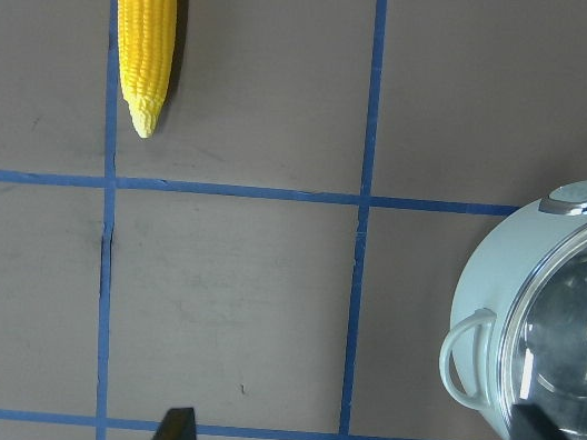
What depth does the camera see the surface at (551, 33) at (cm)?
46.2 cm.

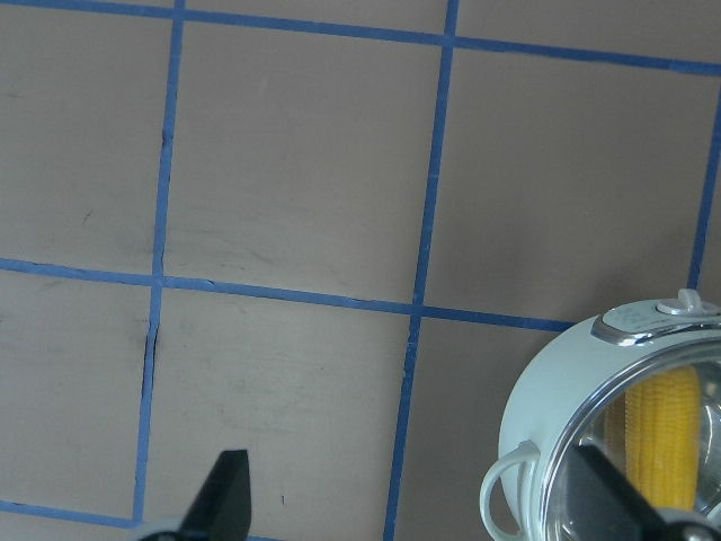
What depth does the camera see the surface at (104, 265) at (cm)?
48.0 cm.

